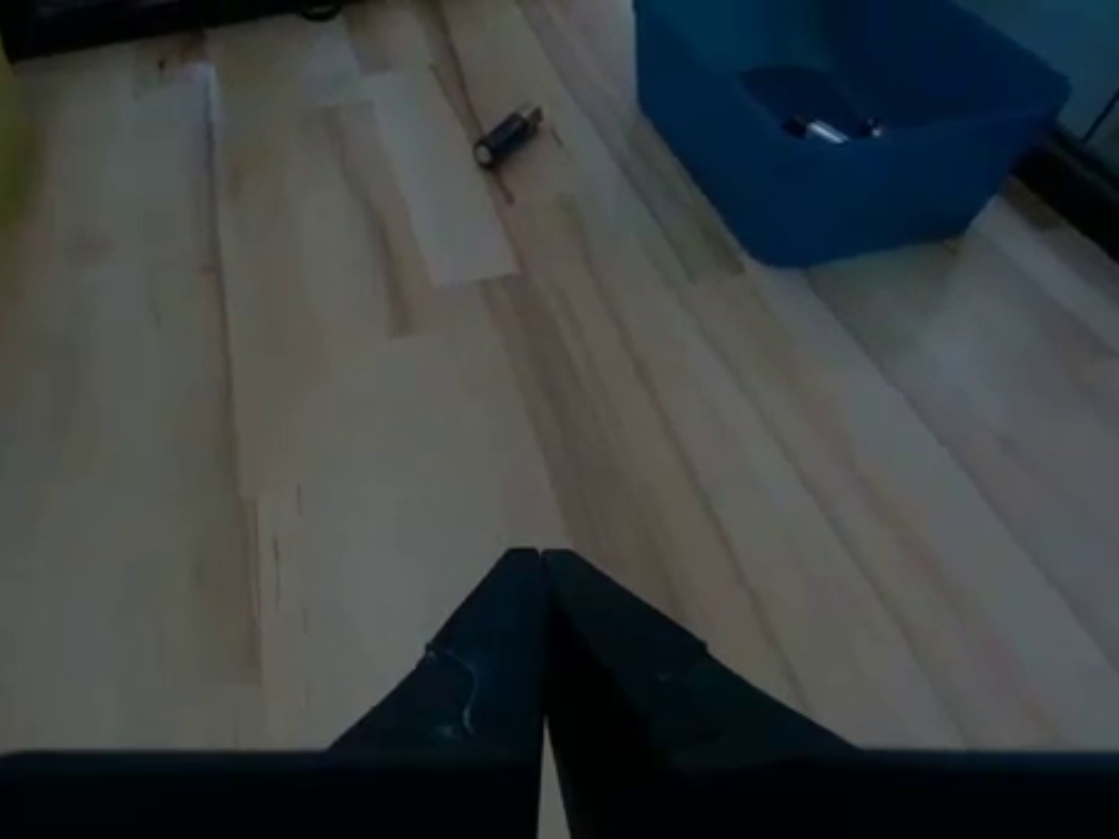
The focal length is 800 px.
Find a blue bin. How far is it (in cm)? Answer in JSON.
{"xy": [790, 198], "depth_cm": 32.4}
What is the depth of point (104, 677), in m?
0.255
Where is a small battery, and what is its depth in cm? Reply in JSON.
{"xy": [512, 134], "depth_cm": 41.9}
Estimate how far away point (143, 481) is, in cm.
30.3
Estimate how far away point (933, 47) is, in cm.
37.1
